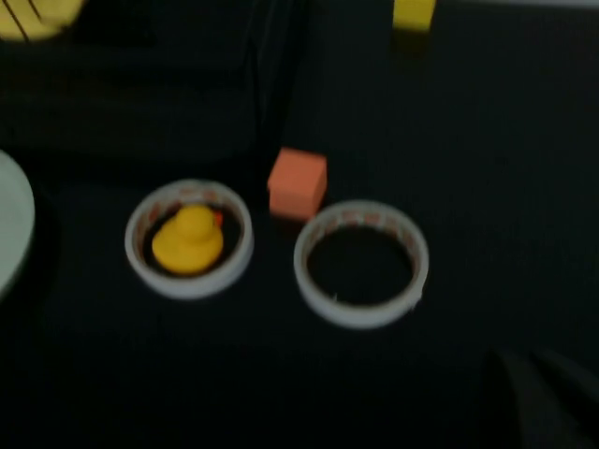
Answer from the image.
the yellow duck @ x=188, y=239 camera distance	15.9in
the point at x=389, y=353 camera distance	15.4in
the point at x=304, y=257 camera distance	16.3in
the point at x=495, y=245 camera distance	16.9in
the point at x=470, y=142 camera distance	18.9in
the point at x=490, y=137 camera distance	18.9in
